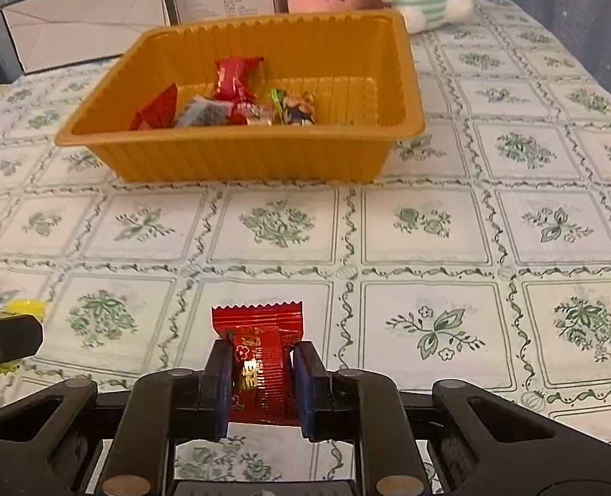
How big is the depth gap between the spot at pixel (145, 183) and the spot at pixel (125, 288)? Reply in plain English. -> By about 7.7 centimetres.
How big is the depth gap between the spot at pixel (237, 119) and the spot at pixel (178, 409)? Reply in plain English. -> By about 30.1 centimetres.
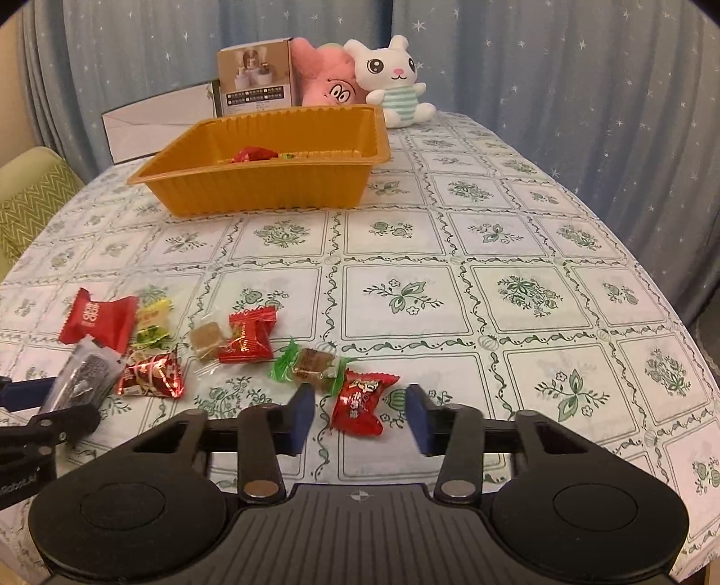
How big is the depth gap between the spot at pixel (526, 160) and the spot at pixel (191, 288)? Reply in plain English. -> By about 18.1 centimetres.
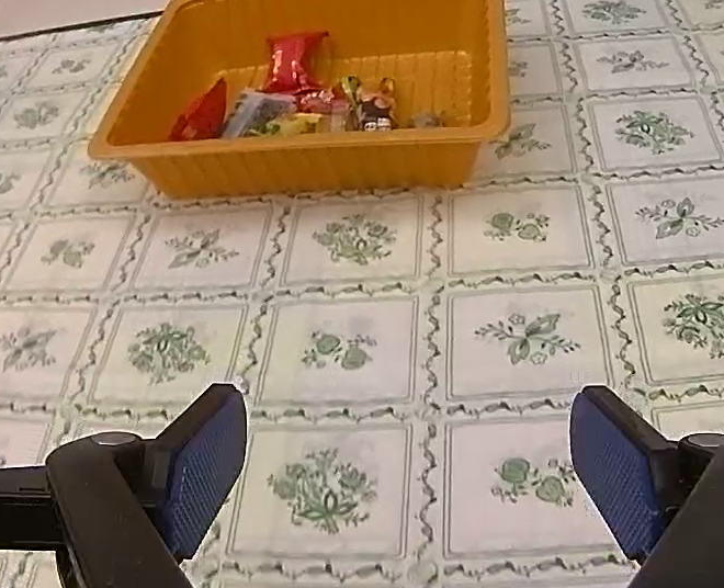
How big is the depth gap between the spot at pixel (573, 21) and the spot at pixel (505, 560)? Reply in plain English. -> By about 29.6 centimetres.
